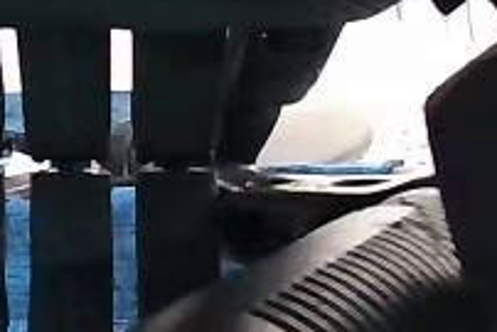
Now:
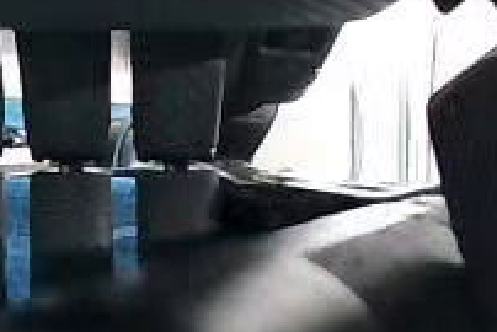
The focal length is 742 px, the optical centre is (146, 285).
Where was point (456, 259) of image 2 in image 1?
on the gripper
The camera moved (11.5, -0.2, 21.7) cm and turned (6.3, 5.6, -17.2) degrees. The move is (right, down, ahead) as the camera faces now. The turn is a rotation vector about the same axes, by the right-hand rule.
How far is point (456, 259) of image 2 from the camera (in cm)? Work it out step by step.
Same point in image 1: it moves with the camera, so can't triangulate
Depth by eye: about 7.4 cm
